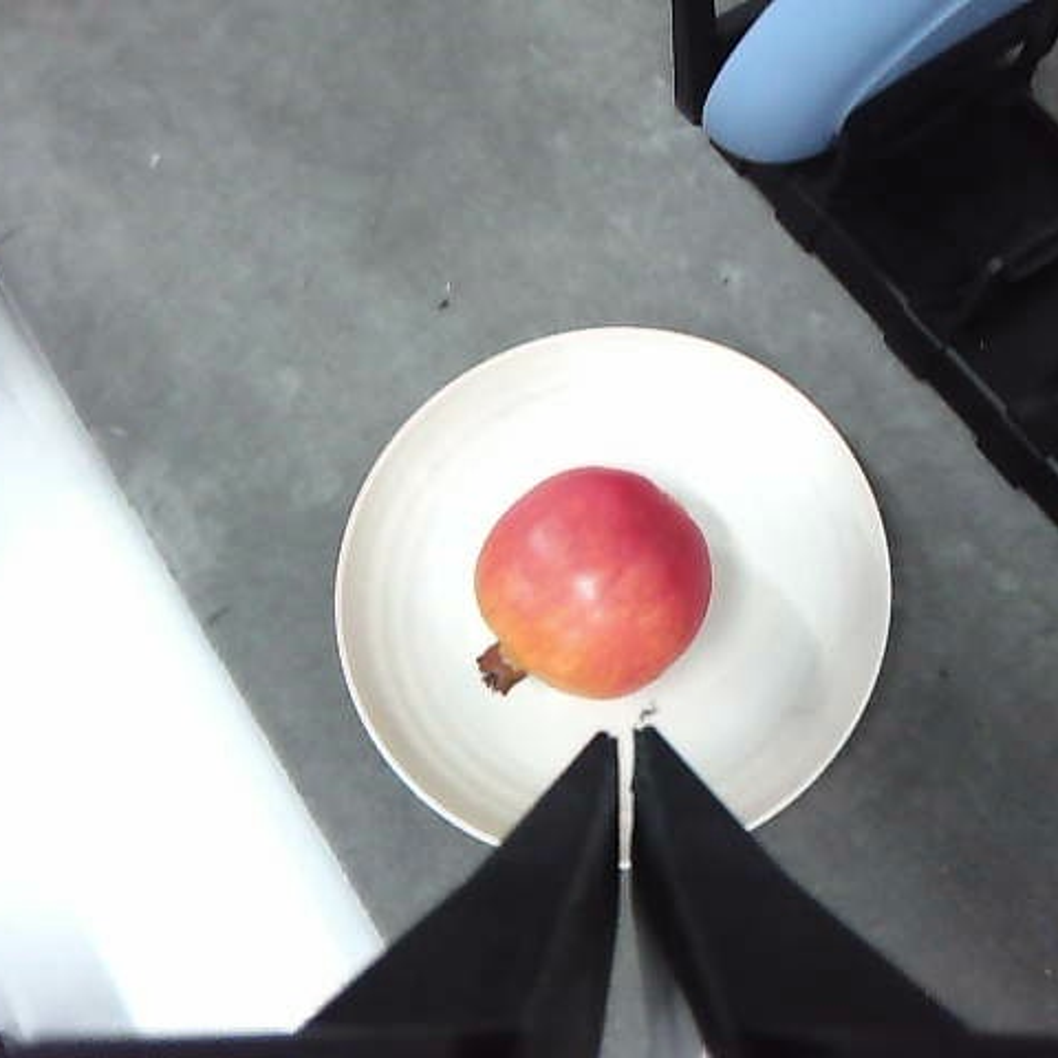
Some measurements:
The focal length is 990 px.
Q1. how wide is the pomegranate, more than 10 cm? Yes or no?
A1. No.

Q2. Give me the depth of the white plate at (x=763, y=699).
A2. 36.3 cm.

